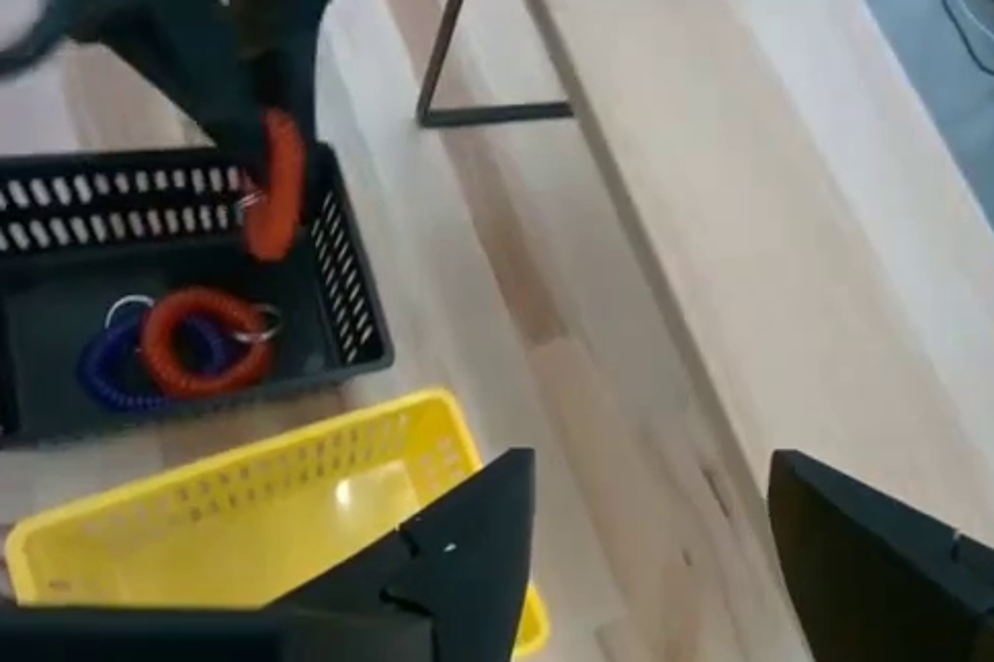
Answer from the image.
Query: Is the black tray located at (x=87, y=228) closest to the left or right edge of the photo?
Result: left
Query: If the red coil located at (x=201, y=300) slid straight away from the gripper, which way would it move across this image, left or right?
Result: left
